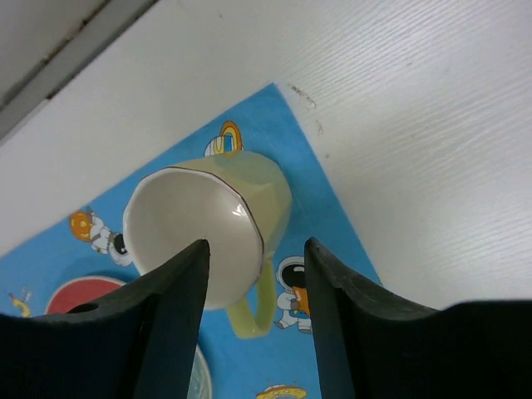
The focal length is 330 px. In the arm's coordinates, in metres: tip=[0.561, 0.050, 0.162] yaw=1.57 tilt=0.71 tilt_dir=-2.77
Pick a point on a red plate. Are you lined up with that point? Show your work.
Red plate: at (78, 291)
Where the gripper would land, going straight down: (270, 229)
Error right in the image ≈ -0.244 m
Error up in the image ≈ -0.115 m
Image right, in the arm's axes = (cos(yaw), sin(yaw)) = (cos(1.57), sin(1.57)) = (0.001, 1.000)
Image up, in the arm's axes = (-sin(yaw), cos(yaw)) = (-1.000, 0.001)
Move = error right × image right + error up × image up = -0.244 × (0.001, 1.000) + (-0.115) × (-1.000, 0.001) = (0.115, -0.244) m
Target = tip + move = (0.561, 0.050) + (0.115, -0.244) = (0.676, -0.194) m
Length of the move = √(0.115² + (-0.244)²) = 0.270 m
Lined up (within 0.02 m)? 0.270 ≥ 0.02, so no
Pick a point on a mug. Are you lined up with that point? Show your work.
Mug: at (167, 222)
Where the gripper would land, going straight down: (270, 229)
Error right in the image ≈ -0.061 m
Error up in the image ≈ 0.000 m
Image right, in the arm's axes = (cos(yaw), sin(yaw)) = (cos(1.57), sin(1.57)) = (0.001, 1.000)
Image up, in the arm's axes = (-sin(yaw), cos(yaw)) = (-1.000, 0.001)
Move = error right × image right + error up × image up = -0.061 × (0.001, 1.000) + 0.000 × (-1.000, 0.001) = (0.000, -0.061) m
Target = tip + move = (0.561, 0.050) + (0.000, -0.061) = (0.561, -0.011) m
Length of the move = √(0.000² + (-0.061)²) = 0.061 m
Lined up (within 0.02 m)? 0.061 ≥ 0.02, so no
